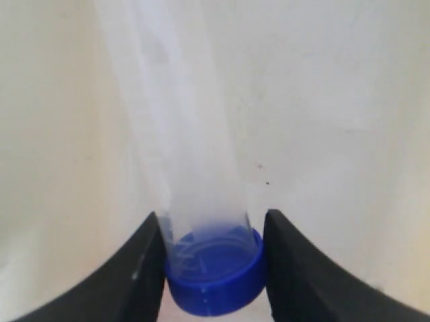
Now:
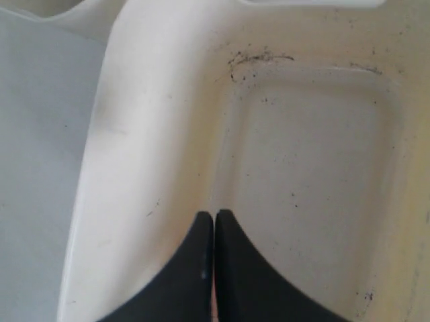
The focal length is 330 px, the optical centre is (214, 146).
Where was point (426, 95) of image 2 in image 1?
out of view
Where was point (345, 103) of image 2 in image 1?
out of view
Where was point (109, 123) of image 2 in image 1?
out of view
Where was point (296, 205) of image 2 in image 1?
[268, 177]
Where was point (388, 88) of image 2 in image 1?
out of view
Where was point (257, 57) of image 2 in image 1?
out of view
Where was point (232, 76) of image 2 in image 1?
out of view
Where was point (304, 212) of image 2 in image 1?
[281, 186]
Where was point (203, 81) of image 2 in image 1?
out of view
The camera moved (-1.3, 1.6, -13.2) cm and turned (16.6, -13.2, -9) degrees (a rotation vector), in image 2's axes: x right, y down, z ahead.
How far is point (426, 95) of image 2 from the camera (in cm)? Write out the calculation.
Same point in image 1: out of view, so can't triangulate
Depth by eye ≈ 23.4 cm
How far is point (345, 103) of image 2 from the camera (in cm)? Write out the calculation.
Same point in image 1: out of view, so can't triangulate
Depth by eye ≈ 25.8 cm
